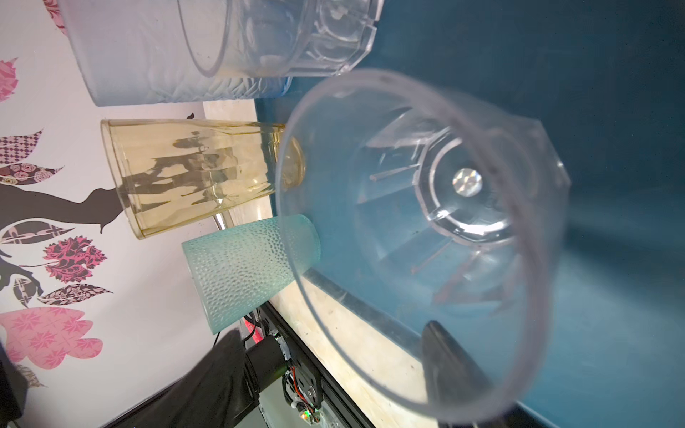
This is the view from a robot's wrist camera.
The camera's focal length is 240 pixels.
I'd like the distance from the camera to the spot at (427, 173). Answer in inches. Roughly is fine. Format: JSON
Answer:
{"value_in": 5}
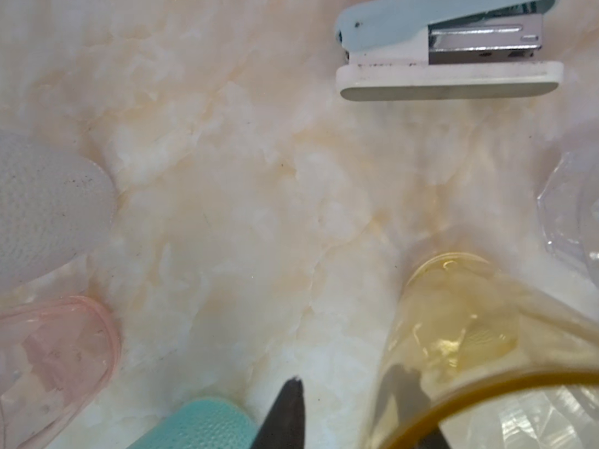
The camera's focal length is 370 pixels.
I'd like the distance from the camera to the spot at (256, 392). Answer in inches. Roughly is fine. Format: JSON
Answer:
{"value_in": 9}
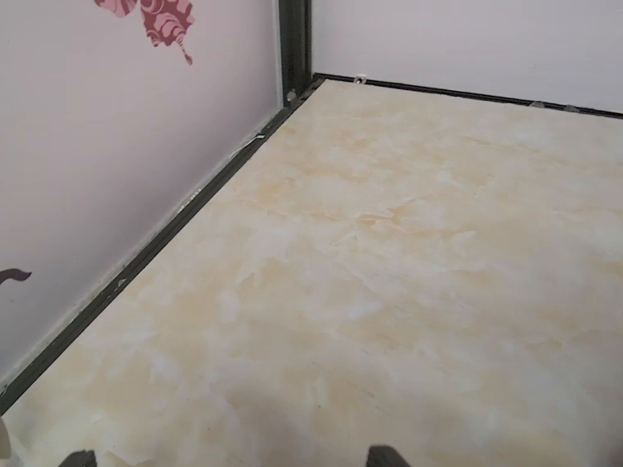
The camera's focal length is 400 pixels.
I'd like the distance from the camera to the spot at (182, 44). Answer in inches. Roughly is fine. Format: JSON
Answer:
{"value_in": 14}
